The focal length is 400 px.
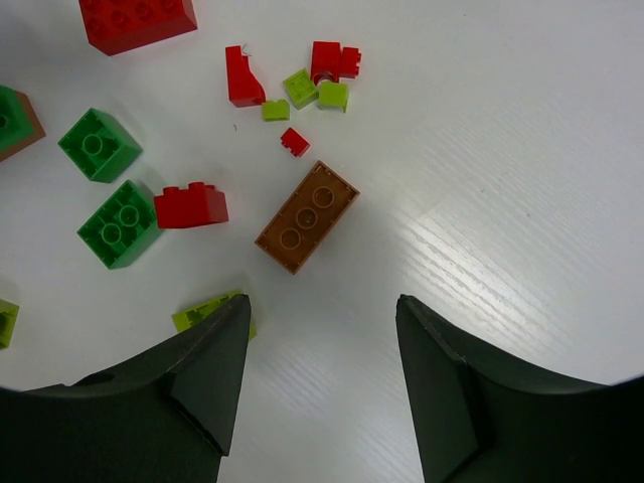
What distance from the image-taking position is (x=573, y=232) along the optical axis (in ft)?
0.766

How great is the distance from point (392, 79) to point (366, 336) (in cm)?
15.9

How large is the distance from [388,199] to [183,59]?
0.159m

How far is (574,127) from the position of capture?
23.1cm

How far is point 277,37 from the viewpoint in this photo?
24.6 centimetres

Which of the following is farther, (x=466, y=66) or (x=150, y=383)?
(x=466, y=66)

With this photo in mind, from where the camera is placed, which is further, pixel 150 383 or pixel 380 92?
pixel 380 92

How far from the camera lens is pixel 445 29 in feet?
0.773

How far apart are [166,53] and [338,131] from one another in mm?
123

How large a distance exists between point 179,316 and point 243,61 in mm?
158

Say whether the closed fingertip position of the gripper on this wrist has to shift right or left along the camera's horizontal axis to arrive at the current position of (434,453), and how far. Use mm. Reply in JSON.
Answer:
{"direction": "right", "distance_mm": 30}

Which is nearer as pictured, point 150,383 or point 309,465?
point 150,383

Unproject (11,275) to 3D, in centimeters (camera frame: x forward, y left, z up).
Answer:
(27.1, 22.0, -2.0)

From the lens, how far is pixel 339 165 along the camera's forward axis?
0.805ft

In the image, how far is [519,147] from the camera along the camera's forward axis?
23.4 centimetres

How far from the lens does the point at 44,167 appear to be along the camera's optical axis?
0.265 metres

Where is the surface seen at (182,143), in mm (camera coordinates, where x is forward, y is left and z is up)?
(254, 95, 67)

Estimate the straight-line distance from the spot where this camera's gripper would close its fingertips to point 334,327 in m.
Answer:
0.106

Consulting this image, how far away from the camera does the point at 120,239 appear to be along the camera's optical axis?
0.785 ft

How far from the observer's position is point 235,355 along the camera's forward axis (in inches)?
5.01

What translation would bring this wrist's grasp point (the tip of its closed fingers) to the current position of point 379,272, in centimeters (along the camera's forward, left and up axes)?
(9.7, -3.4, 0.6)

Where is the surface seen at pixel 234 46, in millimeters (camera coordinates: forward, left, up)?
(234, 56, 119)

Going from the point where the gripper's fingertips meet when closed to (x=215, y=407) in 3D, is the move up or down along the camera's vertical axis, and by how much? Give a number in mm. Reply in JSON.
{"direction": "down", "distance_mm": 21}

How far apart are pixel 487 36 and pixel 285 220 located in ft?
0.536
